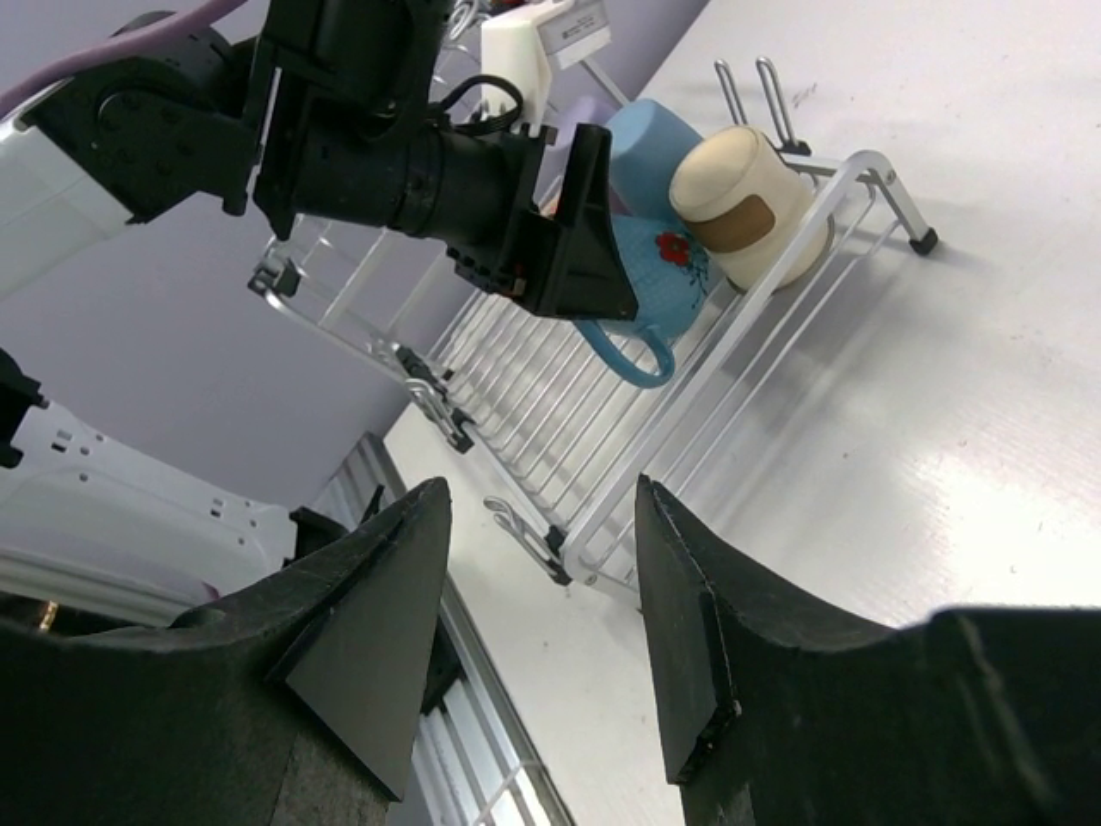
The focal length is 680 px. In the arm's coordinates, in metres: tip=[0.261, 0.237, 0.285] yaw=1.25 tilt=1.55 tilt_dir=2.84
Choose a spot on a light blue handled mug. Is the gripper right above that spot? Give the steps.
Light blue handled mug: pixel (666, 265)
Spot straight below the gripper: (949, 724)
Error right in the image ≈ -0.053 m
Error up in the image ≈ 0.264 m
Image right, in the arm's axes = (cos(yaw), sin(yaw)) = (cos(1.25), sin(1.25)) = (0.315, 0.949)
Image up, in the arm's axes = (-sin(yaw), cos(yaw)) = (-0.949, 0.315)
Move = error right * image right + error up * image up = -0.053 * (0.315, 0.949) + 0.264 * (-0.949, 0.315) = (-0.267, 0.033) m
Goal = tip + move = (0.261, 0.237) + (-0.267, 0.033) = (-0.006, 0.270) m
Distance to move = sqrt((-0.267)^2 + 0.033^2) = 0.269 m
Lined up (within 0.02 m)? 0.269 >= 0.02, so no
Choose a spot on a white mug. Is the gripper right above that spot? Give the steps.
White mug: pixel (740, 198)
Spot straight below the gripper: (949, 724)
Error right in the image ≈ 0.011 m (measured parallel to the ground, though from here the point appears left of the landing spot)
Error up in the image ≈ 0.256 m
Image right, in the arm's axes = (cos(yaw), sin(yaw)) = (cos(1.25), sin(1.25)) = (0.315, 0.949)
Image up, in the arm's axes = (-sin(yaw), cos(yaw)) = (-0.949, 0.315)
Move = error right * image right + error up * image up = 0.011 * (0.315, 0.949) + 0.256 * (-0.949, 0.315) = (-0.239, 0.091) m
Goal = tip + move = (0.261, 0.237) + (-0.239, 0.091) = (0.022, 0.328) m
Distance to move = sqrt((-0.239)^2 + 0.091^2) = 0.256 m
Lined up (within 0.02 m)? 0.256 >= 0.02, so no
